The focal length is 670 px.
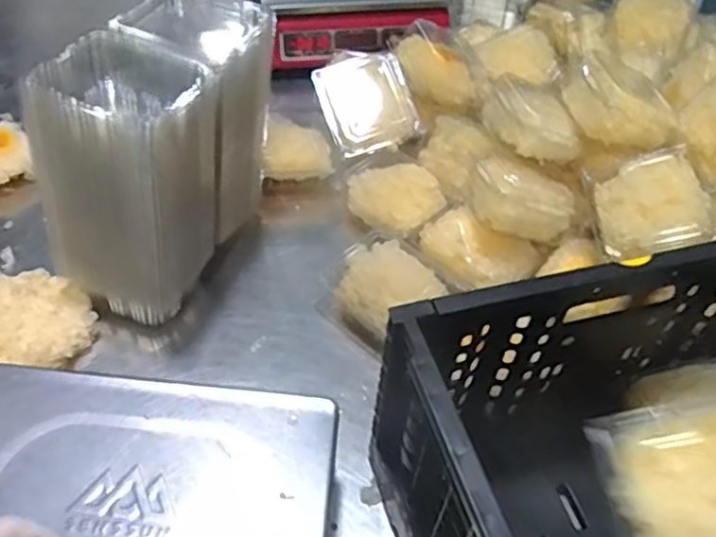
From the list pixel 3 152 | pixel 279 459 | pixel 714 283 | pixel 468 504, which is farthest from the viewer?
pixel 3 152

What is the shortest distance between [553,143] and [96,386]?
0.53m

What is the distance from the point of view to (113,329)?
27.63 inches

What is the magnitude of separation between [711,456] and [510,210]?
1.301 ft

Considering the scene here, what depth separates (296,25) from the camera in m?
0.98

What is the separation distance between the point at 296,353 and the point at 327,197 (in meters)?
0.24

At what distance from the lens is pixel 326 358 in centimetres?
71.5

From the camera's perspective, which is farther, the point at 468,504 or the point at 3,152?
the point at 3,152

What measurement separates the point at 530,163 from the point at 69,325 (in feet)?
1.74

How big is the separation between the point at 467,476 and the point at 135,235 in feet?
1.27

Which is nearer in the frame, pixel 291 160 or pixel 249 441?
pixel 249 441

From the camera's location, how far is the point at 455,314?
1.593ft

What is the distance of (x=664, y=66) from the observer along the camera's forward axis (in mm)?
863

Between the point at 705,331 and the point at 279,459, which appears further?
the point at 705,331

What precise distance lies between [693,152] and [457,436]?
488mm

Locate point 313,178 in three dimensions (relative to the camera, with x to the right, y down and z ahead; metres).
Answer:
(-0.058, -0.117, 0.862)

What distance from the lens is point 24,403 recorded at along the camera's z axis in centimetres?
52.7

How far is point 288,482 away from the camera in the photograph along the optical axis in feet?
1.67

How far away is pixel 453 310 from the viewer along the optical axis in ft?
1.58

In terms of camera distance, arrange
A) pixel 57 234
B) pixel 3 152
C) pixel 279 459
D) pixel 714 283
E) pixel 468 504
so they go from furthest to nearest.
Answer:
pixel 3 152
pixel 57 234
pixel 714 283
pixel 279 459
pixel 468 504

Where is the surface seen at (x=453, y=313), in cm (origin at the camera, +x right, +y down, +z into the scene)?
(6.8, 3.2, 48.4)

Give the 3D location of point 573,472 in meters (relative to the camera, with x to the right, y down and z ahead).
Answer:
(0.194, 0.184, 0.613)

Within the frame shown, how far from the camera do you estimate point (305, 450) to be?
526 millimetres
